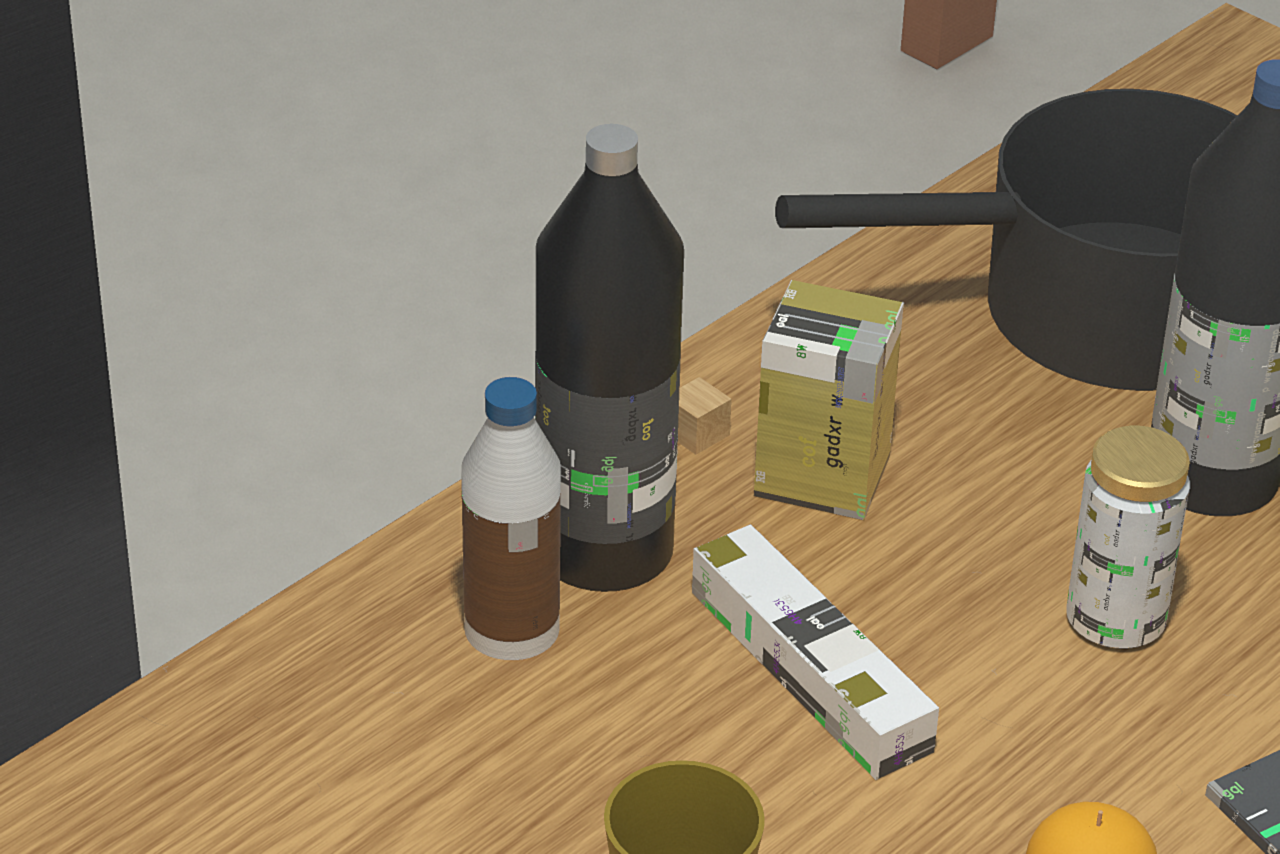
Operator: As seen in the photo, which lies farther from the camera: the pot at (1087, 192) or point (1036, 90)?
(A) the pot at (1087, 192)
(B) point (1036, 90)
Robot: B
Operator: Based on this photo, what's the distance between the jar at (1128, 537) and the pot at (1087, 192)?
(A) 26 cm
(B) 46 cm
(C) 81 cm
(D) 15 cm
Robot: B
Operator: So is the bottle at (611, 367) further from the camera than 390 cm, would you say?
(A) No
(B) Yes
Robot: A
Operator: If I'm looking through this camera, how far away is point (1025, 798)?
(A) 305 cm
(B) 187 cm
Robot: B
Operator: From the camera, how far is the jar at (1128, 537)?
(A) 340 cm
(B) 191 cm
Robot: B
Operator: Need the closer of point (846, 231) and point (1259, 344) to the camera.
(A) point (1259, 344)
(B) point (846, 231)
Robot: A
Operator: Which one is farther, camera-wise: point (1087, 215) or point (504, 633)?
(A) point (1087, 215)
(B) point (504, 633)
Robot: A
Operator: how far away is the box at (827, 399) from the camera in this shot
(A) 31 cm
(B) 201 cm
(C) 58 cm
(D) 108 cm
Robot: B
